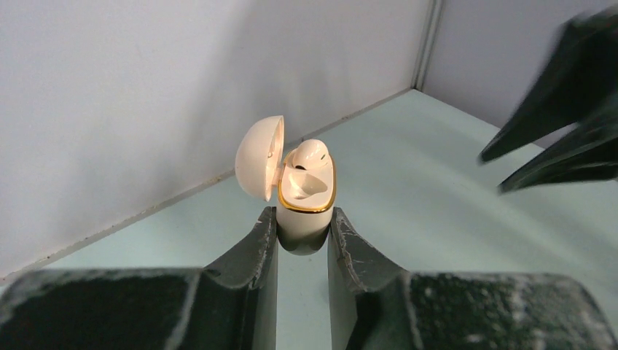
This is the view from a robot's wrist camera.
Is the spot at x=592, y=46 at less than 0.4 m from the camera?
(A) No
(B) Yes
B
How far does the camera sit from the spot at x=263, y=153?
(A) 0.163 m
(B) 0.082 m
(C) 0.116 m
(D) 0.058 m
C
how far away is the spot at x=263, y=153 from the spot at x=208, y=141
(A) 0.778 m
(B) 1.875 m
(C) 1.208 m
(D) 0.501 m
D
